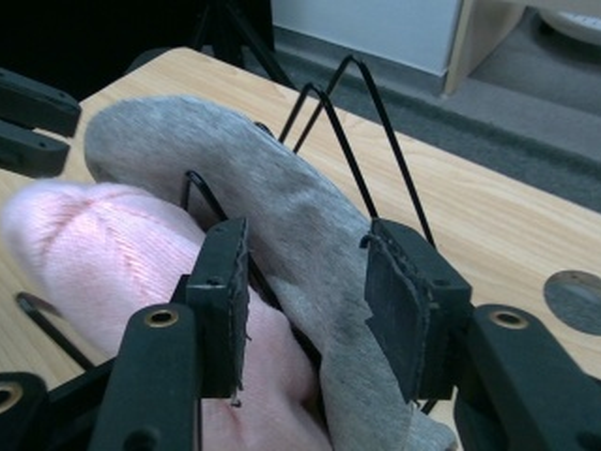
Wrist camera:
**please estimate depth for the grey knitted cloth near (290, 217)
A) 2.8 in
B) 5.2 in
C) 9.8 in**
B

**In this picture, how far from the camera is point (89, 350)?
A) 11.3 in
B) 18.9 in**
A

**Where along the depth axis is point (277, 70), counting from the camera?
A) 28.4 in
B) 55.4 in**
B

